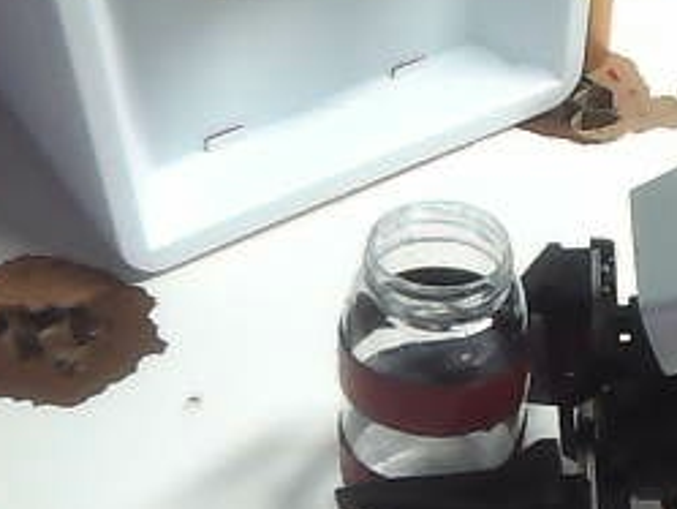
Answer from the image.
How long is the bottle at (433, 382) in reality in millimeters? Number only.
85
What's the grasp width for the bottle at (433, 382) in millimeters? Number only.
55
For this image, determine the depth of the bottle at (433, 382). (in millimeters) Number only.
366
